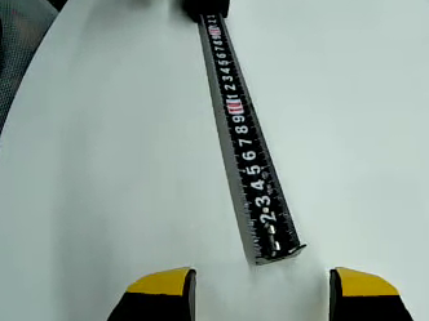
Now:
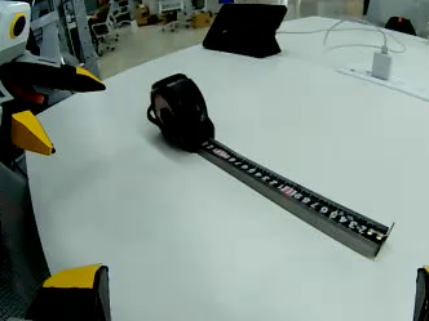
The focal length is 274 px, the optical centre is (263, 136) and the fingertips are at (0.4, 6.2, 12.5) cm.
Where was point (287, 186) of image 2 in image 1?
[240, 99]
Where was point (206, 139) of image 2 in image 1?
[214, 13]
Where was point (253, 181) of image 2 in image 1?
[214, 74]
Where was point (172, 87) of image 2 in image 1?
out of view
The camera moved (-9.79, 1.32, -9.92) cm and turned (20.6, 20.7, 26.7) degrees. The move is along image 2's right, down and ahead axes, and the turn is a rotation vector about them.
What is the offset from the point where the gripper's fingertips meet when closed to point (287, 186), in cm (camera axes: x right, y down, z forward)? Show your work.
Same point in image 1: (240, 99)
Lens distortion: small
Without the rotation = (240, 99) rotated by (-20.6, -20.7, -26.7) degrees = (141, 240)
Disparity in x = 141 − 287 = -146 px
Pixels from centre = 141 − 263 = -122 px
Depth = (focal length × move right − pixels from centre × move ahead) / disparity = (274 × (-9.79) − (-122) × (-9.92)) / (-146) = (-2682.46 − 1210.24) / (-146) = -3892.7 / (-146) = 26.7 cm
Right of the camera = (x − centre x) × depth / focal length = (287 − 263) × 26.7 / 274 = 2.3 cm
Down from the camera = (y − centre y) × depth / focal length = (186 − 136) × 26.7 / 274 = 4.9 cm
Offset = (right, down, depth) − fingertips = (2.3, 4.9, 26.7) − (0.4, 6.2, 12.5) = (1.9, -1.3, 14.2) cm
Between the fingers? no
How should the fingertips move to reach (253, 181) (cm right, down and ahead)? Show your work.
Same point in image 1: (214, 74)
Lens distortion: small
Without the rotation = (214, 74) rotated by (-20.6, -20.7, -26.7) degrees = (99, 228)
Disparity in x = 99 − 253 = -154 px
Pixels from centre = 99 − 263 = -164 px
Depth = (focal length × move right − pixels from centre × move ahead) / disparity = (274 × (-9.79) − (-164) × (-9.92)) / (-154) = (-2682.46 − 1626.88) / (-154) = -4309.34 / (-154) = 28.0 cm
Right of the camera = (x − centre x) × depth / focal length = (253 − 263) × 28.0 / 274 = -1.0 cm
Down from the camera = (y − centre y) × depth / focal length = (181 − 136) × 28.0 / 274 = 4.6 cm
Offset = (right, down, depth) − fingertips = (-1.0, 4.6, 28.0) − (0.4, 6.2, 12.5) = (-1.4, -1.6, 15.5) cm
Between the fingers? no
